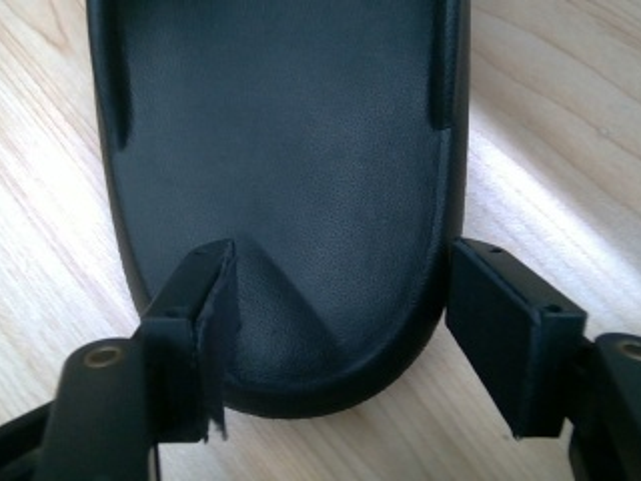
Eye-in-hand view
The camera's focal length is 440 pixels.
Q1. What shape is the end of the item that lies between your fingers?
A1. Its end is smoothly rounded, like a wide U.

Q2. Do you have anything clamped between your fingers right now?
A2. No, the fingers are open

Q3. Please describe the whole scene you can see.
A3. A dark slipper-like item with a textured surface and a raised rim lies on a light wood-grain surface. My two black gripper fingers reach in from the lower left and lower right, and a bright patch of light falls on the wood to the right.

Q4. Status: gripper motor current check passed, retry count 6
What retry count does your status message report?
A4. 6

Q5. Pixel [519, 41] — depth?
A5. about 5.5 in

